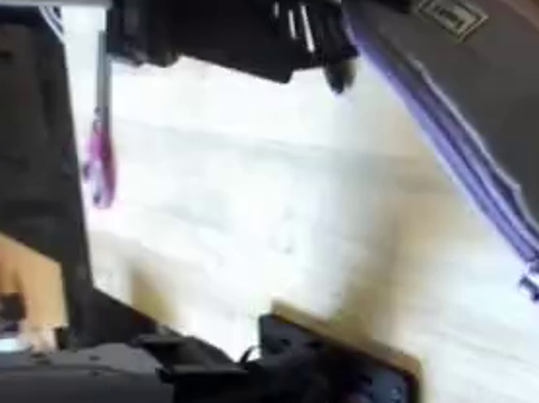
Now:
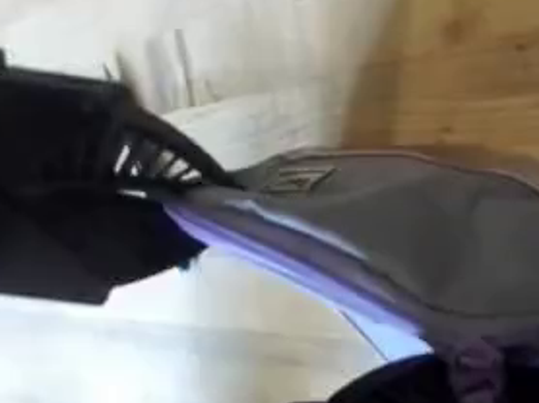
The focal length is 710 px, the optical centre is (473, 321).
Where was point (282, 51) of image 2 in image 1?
out of view
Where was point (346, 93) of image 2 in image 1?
out of view
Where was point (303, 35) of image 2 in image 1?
out of view
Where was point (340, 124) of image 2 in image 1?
out of view
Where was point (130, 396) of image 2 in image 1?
[272, 212]
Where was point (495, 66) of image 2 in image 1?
out of view
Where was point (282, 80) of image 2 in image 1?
out of view
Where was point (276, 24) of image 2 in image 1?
out of view
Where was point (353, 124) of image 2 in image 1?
out of view
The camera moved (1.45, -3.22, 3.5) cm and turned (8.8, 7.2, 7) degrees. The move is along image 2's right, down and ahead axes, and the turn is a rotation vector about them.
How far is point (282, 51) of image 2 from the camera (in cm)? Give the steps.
Match in image 1: out of view, so can't triangulate
Estimated depth ≈ 38.6 cm
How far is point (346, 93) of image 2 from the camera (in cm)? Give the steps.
Match in image 1: out of view, so can't triangulate
Estimated depth ≈ 36.3 cm
